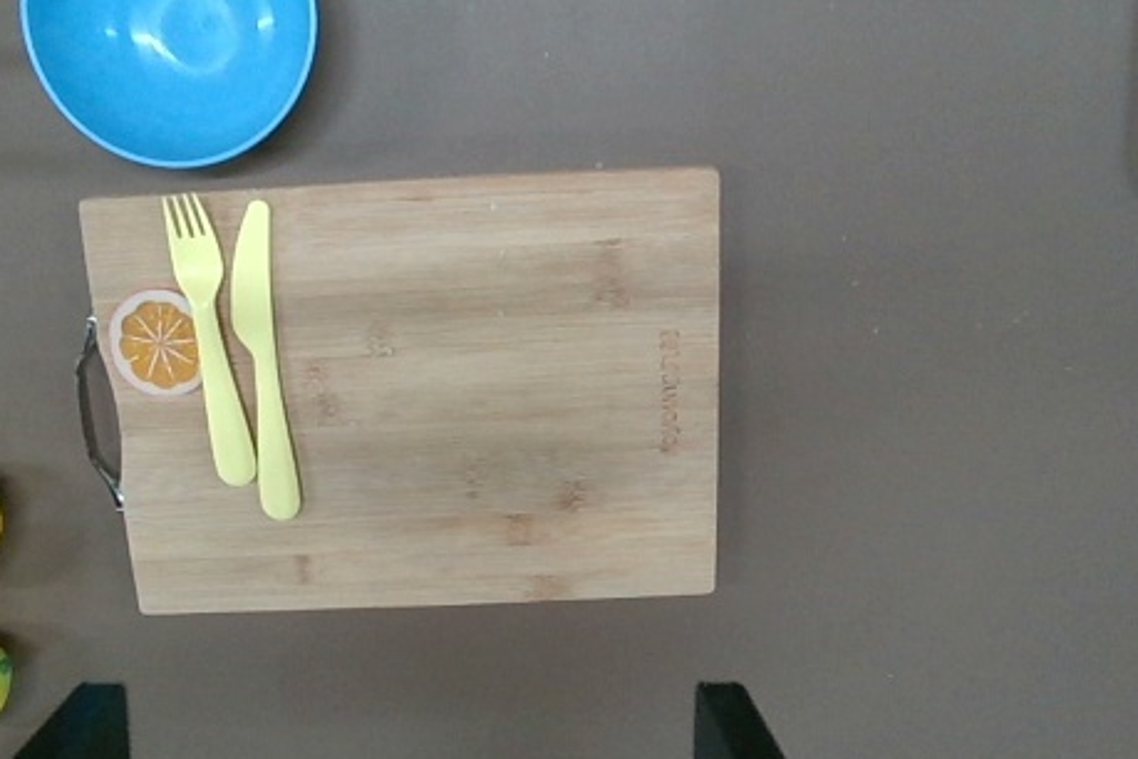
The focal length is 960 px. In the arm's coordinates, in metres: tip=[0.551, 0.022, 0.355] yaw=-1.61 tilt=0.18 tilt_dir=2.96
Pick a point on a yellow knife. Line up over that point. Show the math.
Yellow knife: pixel (254, 244)
Spot straight below the gripper: (471, 280)
Error right in the image ≈ -0.112 m
Error up in the image ≈ 0.021 m
Image right, in the arm's axes = (cos(yaw), sin(yaw)) = (cos(-1.61), sin(-1.61)) = (-0.039, -0.999)
Image up, in the arm's axes = (-sin(yaw), cos(yaw)) = (0.999, -0.039)
Move = error right * image right + error up * image up = -0.112 * (-0.039, -0.999) + 0.021 * (0.999, -0.039) = (0.025, 0.111) m
New position = tip + move = (0.551, 0.022) + (0.025, 0.111) = (0.576, 0.133) m
Distance to move = sqrt(0.025^2 + 0.111^2) = 0.114 m
Already lined up (within 0.02 m)? 0.114 >= 0.02, so no
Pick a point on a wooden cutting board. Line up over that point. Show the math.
Wooden cutting board: pixel (502, 341)
Spot straight below the gripper: (471, 280)
Error right in the image ≈ 0.015 m
Error up in the image ≈ -0.033 m
Image right, in the arm's axes = (cos(yaw), sin(yaw)) = (cos(-1.61), sin(-1.61)) = (-0.039, -0.999)
Image up, in the arm's axes = (-sin(yaw), cos(yaw)) = (0.999, -0.039)
Move = error right * image right + error up * image up = 0.015 * (-0.039, -0.999) + (-0.033) * (0.999, -0.039) = (-0.034, -0.014) m
New position = tip + move = (0.551, 0.022) + (-0.034, -0.014) = (0.517, 0.008) m
Distance to move = sqrt((-0.034)^2 + (-0.014)^2) = 0.037 m
Already lined up (within 0.02 m)? 0.037 >= 0.02, so no
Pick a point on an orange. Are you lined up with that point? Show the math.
Orange: pixel (149, 331)
Spot straight below the gripper: (471, 280)
Error right in the image ≈ -0.170 m
Error up in the image ≈ -0.024 m
Image right, in the arm's axes = (cos(yaw), sin(yaw)) = (cos(-1.61), sin(-1.61)) = (-0.039, -0.999)
Image up, in the arm's axes = (-sin(yaw), cos(yaw)) = (0.999, -0.039)
Move = error right * image right + error up * image up = -0.170 * (-0.039, -0.999) + (-0.024) * (0.999, -0.039) = (-0.017, 0.171) m
New position = tip + move = (0.551, 0.022) + (-0.017, 0.171) = (0.534, 0.193) m
Distance to move = sqrt((-0.017)^2 + 0.171^2) = 0.172 m
Lined up (within 0.02 m)? 0.172 >= 0.02, so no
